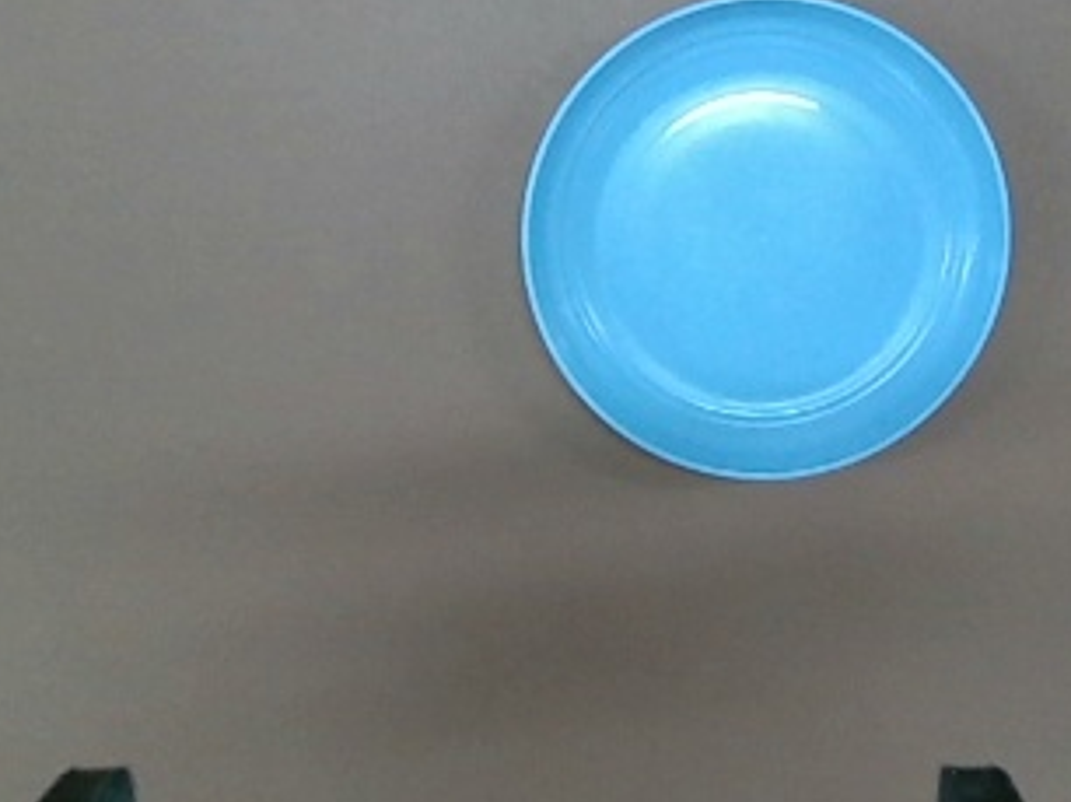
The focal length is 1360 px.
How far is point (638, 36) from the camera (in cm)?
53.6
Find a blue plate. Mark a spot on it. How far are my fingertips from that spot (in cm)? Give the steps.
Where the fingertips would meet: at (541, 798), depth ≈ 16.4 cm
Blue plate: at (768, 215), depth ≈ 56.6 cm
Ahead = object depth - fingertip depth = 56.6 - 16.4 = 40.2 cm
Right of the fingertips ≈ 6.9 cm
Down from the fingertips ≈ -9.1 cm
Distance = √(ahead² + right² + down²) = √(40.2² + 6.9² + (-9.1)²) = 41.8 cm
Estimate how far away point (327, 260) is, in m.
0.57
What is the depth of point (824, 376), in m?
0.57
